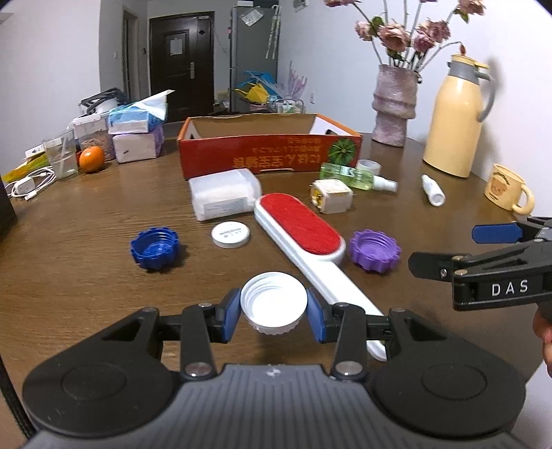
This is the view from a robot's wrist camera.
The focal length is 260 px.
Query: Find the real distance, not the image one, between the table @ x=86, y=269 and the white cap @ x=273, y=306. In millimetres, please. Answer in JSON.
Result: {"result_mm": 226}
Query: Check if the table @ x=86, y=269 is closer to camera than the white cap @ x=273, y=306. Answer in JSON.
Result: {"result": false}
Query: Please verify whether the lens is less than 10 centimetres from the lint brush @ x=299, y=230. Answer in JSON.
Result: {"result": false}
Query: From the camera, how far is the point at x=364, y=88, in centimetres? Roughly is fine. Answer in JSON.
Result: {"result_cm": 117}
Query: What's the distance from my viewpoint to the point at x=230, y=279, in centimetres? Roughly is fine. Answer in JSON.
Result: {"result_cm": 24}
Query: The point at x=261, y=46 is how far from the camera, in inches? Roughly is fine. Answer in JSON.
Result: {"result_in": 96}
